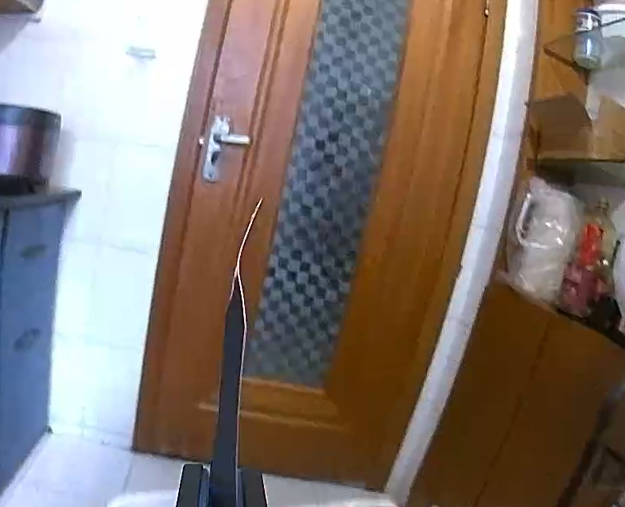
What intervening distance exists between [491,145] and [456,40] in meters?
0.34

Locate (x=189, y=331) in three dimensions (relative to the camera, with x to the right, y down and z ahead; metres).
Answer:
(-0.352, 0.223, 1.367)

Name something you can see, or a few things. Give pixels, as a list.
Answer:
- flat metal utensil [233, 365]

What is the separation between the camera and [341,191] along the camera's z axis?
1.40m

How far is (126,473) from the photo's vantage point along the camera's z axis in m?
1.29

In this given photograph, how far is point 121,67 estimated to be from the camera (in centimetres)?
125.6

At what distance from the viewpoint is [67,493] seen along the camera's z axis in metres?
1.10

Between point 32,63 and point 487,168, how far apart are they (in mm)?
1381

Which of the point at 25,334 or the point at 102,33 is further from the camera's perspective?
the point at 102,33

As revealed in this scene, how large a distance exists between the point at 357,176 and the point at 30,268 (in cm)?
91.2

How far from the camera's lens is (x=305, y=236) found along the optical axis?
55.02 inches

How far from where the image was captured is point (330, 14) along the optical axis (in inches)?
51.60

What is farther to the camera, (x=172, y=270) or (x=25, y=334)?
(x=172, y=270)

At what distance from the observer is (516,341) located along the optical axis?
3.735ft

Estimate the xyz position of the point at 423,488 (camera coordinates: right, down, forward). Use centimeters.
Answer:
(36.4, 69.6, 135.9)

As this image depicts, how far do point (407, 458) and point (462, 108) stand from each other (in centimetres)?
113.6

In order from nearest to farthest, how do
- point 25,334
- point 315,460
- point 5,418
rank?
point 5,418 → point 25,334 → point 315,460

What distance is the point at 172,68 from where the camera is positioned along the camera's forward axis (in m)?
1.28
